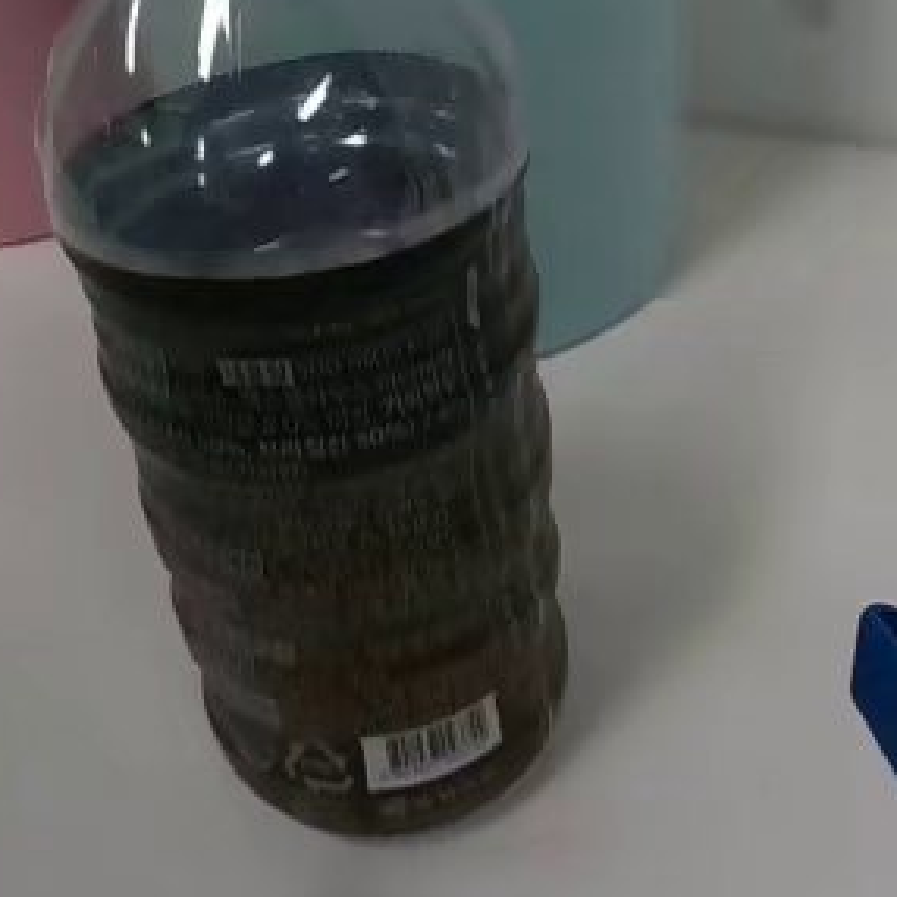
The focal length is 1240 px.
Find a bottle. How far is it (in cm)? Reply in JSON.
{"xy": [293, 205], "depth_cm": 15.1}
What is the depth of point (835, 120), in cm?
41.5
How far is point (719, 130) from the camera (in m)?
0.437
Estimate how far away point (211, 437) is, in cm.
16.7
